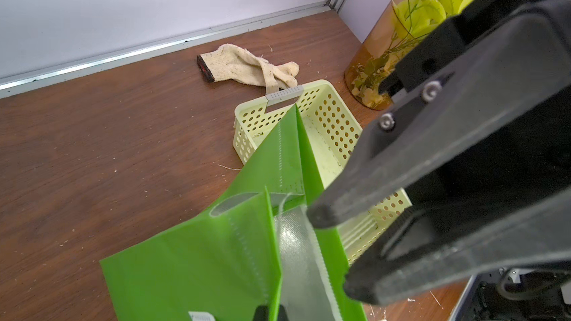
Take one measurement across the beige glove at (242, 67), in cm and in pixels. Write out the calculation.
Actual size ≈ 20.7 cm
Opposite edges: (197, 58), (294, 78)
Size in pixels = √((294 − 197)² + (78 − 58)²) = 99 px
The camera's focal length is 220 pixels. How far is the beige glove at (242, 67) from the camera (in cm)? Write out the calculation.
Distance from the camera = focal length × actual size / size in pixels = 220 × 20.7 / 99 = 46.0 cm
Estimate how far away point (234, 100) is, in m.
0.455
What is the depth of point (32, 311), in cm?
26.1
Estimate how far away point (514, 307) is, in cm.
41.7
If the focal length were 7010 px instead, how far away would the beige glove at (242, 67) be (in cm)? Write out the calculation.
Distance from the camera = focal length × actual size / size in pixels = 7010 × 20.7 / 99 = 1465.7 cm
